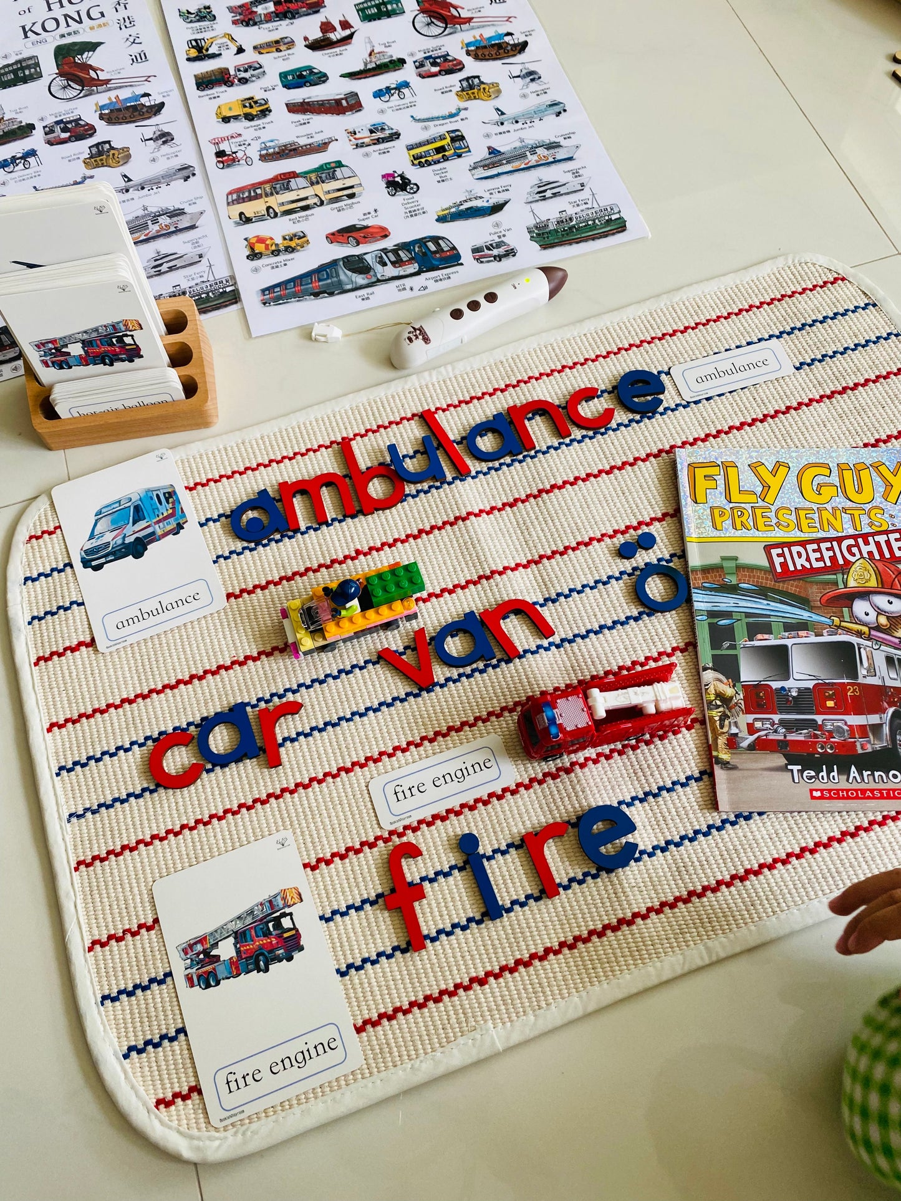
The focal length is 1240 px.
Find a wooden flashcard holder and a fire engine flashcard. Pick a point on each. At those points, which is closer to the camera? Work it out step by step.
Wooden flashcard holder: pixel (144, 417), depth ≈ 82.6 cm
Fire engine flashcard: pixel (255, 978), depth ≈ 69.6 cm
Comparison: 69.6 < 82.6
Closer to the camera: fire engine flashcard
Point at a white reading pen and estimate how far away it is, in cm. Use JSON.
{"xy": [474, 316], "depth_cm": 85.6}
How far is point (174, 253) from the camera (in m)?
0.90
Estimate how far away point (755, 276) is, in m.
0.89
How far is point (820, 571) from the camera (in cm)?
78.3
